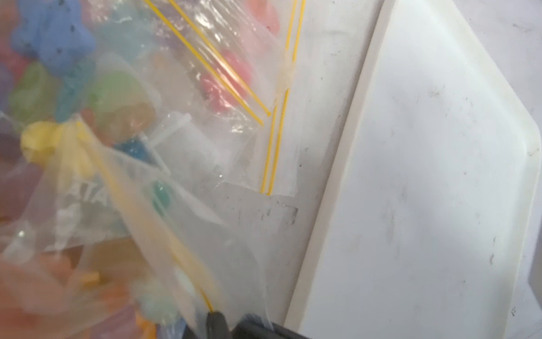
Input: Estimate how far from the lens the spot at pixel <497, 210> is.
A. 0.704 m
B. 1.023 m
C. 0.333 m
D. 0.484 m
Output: C.
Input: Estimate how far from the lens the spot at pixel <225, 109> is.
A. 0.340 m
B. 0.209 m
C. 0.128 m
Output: C.
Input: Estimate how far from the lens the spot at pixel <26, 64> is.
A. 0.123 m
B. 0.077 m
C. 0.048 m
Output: B.
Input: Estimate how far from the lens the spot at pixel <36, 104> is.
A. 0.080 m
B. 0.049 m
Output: A.
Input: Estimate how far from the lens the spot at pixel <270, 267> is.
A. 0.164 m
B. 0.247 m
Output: A.
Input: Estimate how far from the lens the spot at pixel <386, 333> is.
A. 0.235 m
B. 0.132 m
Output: A.
